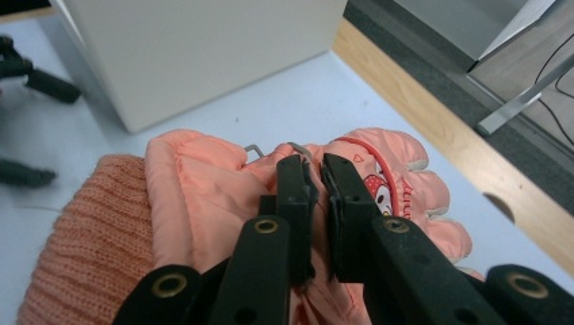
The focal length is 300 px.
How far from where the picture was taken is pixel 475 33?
5.043 feet

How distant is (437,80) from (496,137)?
40.8 cm

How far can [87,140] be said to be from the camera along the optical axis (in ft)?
0.92

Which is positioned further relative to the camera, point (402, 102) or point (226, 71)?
point (402, 102)

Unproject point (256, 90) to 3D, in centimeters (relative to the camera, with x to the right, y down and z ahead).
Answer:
(-3.6, -8.6, 35.0)

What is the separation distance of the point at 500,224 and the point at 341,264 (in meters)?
0.32

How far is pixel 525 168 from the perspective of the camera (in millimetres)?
1305

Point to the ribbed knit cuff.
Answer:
(81, 229)

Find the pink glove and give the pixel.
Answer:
[224,197]

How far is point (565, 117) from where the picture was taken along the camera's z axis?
1.46 m

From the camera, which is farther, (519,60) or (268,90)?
(519,60)

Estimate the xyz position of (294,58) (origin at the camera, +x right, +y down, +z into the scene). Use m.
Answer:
(0.010, -0.132, 0.377)

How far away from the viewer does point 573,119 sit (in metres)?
1.46

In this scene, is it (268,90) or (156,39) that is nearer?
(156,39)

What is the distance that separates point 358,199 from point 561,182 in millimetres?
1706

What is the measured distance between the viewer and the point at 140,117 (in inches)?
11.16

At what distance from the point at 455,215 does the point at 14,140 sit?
43.6 centimetres

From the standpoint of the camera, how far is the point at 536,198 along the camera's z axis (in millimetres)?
354

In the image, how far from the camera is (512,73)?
1621mm
